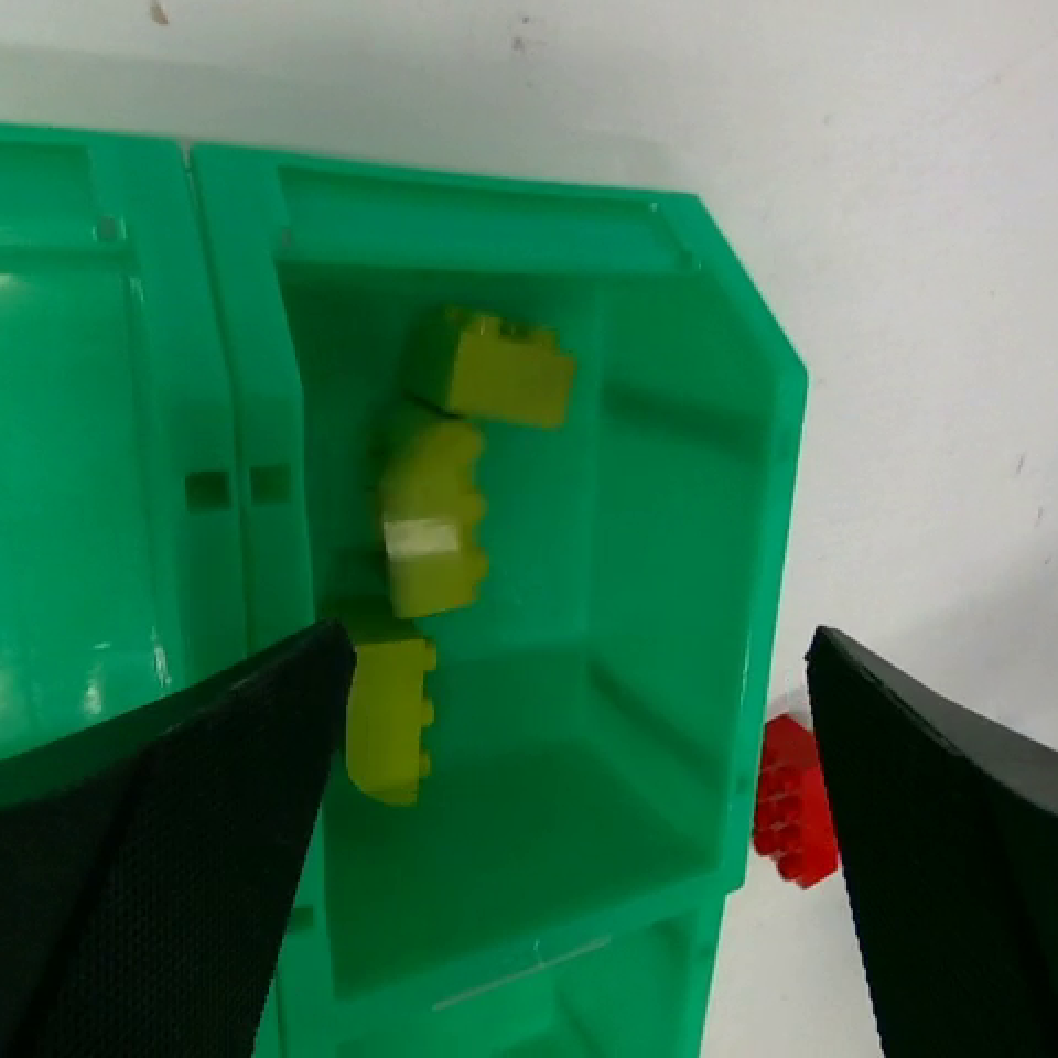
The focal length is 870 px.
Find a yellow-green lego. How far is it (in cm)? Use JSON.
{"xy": [477, 364], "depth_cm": 20.0}
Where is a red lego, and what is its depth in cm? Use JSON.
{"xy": [796, 838], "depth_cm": 34.0}
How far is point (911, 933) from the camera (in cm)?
10.0
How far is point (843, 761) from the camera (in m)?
0.13
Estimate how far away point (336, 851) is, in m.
0.22
